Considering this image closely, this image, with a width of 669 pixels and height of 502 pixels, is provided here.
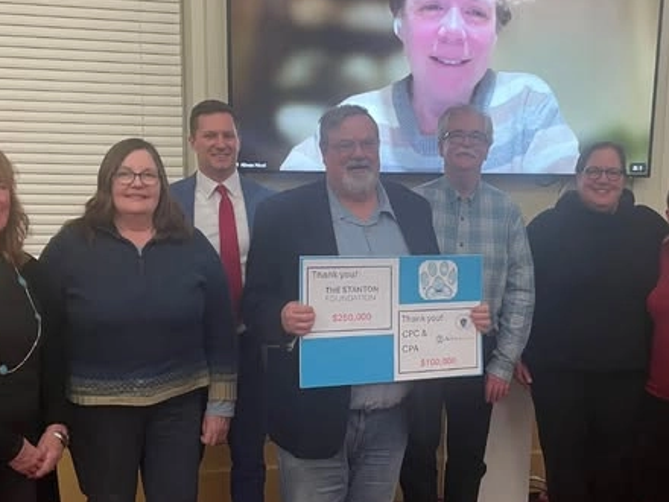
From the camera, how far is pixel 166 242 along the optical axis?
2276mm

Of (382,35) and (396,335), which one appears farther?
(382,35)

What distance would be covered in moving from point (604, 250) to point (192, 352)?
1.44m

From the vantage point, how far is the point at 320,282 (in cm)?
210

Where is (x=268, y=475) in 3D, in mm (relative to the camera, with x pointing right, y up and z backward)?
(-297, -1019, -3586)

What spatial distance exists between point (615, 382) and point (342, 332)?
1169mm

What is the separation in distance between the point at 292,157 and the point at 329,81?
37 cm

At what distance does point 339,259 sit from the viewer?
2.11m

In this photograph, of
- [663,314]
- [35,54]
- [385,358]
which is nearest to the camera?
[385,358]

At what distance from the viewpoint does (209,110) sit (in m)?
2.84

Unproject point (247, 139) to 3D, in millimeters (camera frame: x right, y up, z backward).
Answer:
(-372, 480, -3445)

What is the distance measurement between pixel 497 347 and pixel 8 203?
5.24 ft

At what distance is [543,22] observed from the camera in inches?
142

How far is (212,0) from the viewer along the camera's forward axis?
3432mm

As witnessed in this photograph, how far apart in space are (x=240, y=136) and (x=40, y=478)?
1.72 metres

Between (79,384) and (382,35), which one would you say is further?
(382,35)

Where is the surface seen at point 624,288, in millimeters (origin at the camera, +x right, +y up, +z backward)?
(1019, -131, -2690)

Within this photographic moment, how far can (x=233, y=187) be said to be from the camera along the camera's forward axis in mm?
2897

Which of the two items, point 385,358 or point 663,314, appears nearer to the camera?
point 385,358

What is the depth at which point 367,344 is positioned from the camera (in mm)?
2161

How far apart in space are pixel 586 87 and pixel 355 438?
7.41 ft

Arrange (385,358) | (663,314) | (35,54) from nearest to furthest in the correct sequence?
(385,358), (663,314), (35,54)

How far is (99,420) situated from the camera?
87.8 inches
